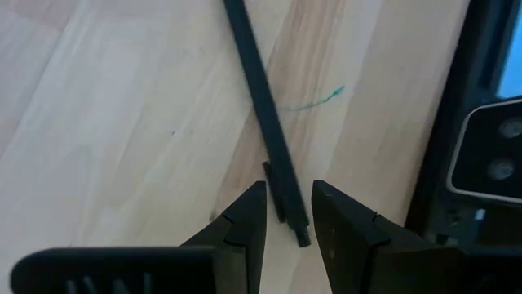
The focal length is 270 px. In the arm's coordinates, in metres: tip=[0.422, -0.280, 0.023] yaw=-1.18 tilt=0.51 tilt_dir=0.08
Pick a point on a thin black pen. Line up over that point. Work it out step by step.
Thin black pen: pixel (261, 106)
Where the gripper would land: (279, 194)
Error right in the picture ≈ -0.009 m
Error up in the picture ≈ 0.042 m
Picture right, in the arm's axes = (cos(yaw), sin(yaw)) = (cos(-1.18), sin(-1.18)) = (0.381, -0.925)
Picture up, in the arm's axes = (-sin(yaw), cos(yaw)) = (0.925, 0.381)
Move = error right · picture right + error up · picture up = -0.009 · (0.381, -0.925) + 0.042 · (0.925, 0.381) = (0.035, 0.024) m
Target = tip + move = (0.422, -0.280) + (0.035, 0.024) = (0.457, -0.256) m
Distance to move = √(0.035² + 0.024²) = 0.042 m
Lined up before moving (within 0.02 m)? 0.042 ≥ 0.02, so no
